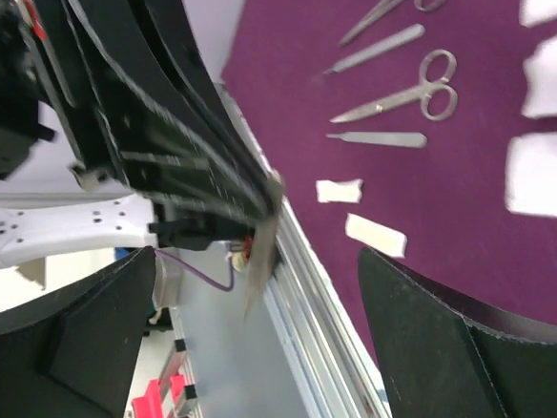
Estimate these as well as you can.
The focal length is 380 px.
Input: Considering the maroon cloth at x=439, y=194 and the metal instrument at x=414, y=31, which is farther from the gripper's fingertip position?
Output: metal instrument
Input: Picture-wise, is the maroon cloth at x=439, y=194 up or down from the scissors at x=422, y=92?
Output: down
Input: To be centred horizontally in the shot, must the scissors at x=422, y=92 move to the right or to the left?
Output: left
